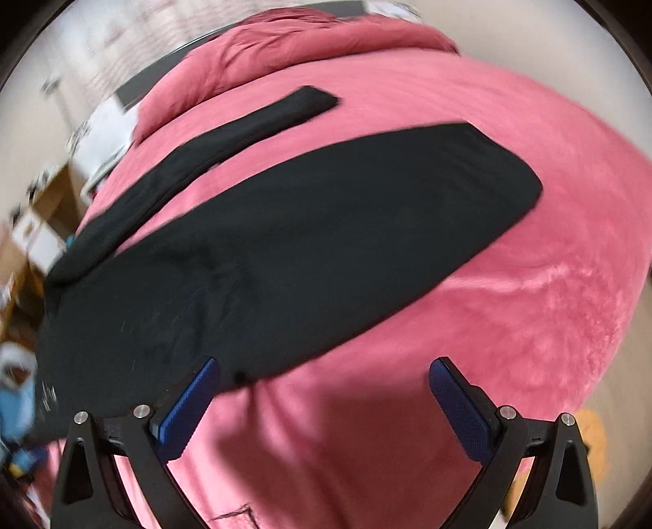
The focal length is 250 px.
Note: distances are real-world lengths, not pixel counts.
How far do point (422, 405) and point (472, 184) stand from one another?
0.578ft

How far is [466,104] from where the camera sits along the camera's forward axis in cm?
26.3

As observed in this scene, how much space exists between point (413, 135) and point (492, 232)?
0.141m

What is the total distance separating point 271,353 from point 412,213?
0.452 ft

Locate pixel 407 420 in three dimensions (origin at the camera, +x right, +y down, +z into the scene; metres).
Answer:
(0.043, 0.071, 0.112)

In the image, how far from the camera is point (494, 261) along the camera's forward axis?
5.63 inches

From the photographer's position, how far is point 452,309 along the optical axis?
0.136 metres

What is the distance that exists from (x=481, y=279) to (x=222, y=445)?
0.198 m

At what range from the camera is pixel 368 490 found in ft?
0.315

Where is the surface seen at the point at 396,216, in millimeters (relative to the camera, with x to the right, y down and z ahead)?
(52, -49, 173)

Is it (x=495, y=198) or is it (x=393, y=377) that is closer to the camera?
(x=393, y=377)

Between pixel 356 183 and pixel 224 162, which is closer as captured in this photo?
pixel 356 183

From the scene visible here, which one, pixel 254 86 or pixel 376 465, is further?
pixel 254 86

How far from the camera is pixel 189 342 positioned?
0.159 metres

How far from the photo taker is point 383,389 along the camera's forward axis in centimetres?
12.4

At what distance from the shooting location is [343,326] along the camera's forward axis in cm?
14.6

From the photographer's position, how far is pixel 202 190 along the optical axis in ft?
0.831
